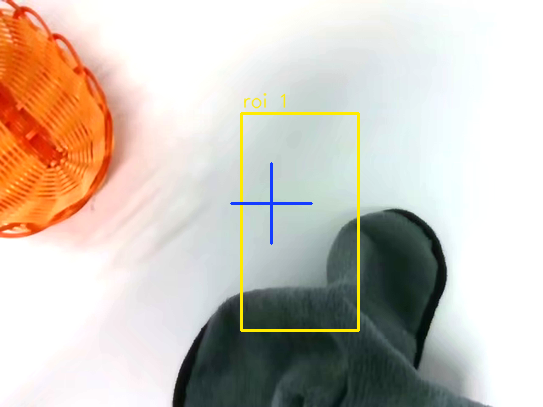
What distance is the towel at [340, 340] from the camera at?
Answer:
~23.3cm
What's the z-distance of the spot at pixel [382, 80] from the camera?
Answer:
~34.3cm
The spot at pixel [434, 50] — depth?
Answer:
~34.3cm
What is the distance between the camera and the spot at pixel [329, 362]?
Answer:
~23.9cm
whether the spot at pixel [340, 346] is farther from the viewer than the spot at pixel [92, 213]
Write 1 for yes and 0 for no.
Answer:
0
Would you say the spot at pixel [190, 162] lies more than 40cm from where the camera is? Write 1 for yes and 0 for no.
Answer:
0
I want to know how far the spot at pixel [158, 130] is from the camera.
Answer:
~34.2cm
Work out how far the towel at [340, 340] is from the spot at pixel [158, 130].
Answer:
~18.3cm
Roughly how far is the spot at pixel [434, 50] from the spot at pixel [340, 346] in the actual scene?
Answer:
~21.0cm
